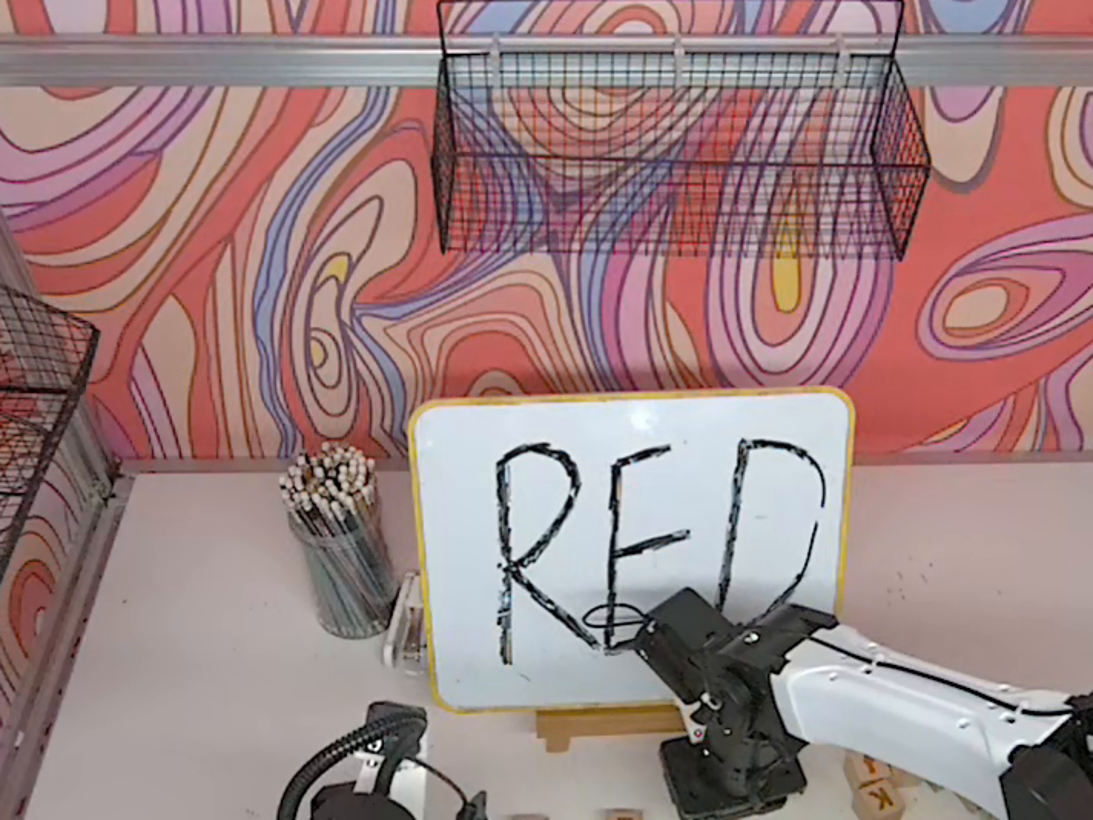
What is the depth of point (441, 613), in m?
0.933
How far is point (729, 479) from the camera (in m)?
0.891
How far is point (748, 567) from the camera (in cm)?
92.3
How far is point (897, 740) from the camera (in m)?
0.616
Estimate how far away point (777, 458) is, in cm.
88.9
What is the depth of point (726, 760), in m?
0.802
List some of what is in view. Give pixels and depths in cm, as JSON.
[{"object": "cup of pencils", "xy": [332, 498], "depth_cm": 94.7}]
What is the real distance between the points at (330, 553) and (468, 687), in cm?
17.1
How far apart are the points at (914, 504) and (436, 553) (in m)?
0.596
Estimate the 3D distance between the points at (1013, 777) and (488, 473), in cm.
47.9
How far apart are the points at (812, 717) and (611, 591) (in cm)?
29.5
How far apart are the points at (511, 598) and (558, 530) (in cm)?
7.1
